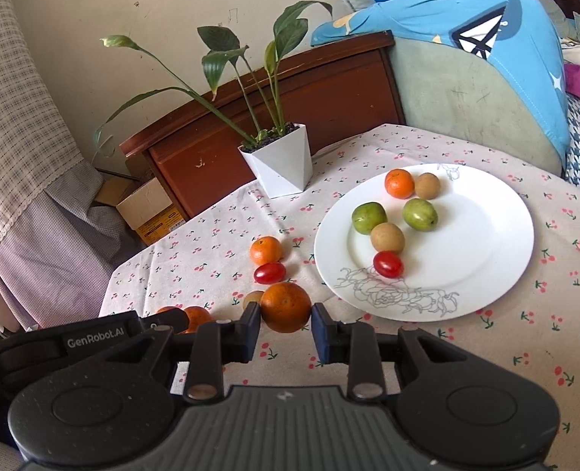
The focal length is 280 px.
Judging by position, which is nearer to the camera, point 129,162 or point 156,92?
point 156,92

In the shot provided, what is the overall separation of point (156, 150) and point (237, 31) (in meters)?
0.525

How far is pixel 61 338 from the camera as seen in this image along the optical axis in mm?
85

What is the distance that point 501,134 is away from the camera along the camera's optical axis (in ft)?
0.973

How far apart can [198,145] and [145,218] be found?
0.244 m

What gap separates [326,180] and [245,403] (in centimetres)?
36.8

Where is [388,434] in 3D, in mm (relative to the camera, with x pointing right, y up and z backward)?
(19, -38, -41)

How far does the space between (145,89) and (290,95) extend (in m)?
0.521

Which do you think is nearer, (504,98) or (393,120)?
(504,98)

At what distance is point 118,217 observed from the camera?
536 mm

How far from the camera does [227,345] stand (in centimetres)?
9.1

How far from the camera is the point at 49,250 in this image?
1.349 feet

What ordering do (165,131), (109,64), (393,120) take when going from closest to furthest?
(165,131) → (393,120) → (109,64)

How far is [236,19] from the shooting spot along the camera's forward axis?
2.047 ft

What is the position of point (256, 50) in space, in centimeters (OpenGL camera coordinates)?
(-9.4, 54.0, -68.9)

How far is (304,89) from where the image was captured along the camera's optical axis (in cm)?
41.3

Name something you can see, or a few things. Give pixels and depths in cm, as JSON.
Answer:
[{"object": "white plate", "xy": [489, 246], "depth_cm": 18.8}, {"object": "red cherry tomato", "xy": [388, 264], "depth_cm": 20.4}, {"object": "blue cushion", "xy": [477, 38], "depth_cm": 23.5}, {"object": "small tangerine", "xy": [399, 183], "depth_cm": 26.8}]

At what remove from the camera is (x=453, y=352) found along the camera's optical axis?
6.7 centimetres
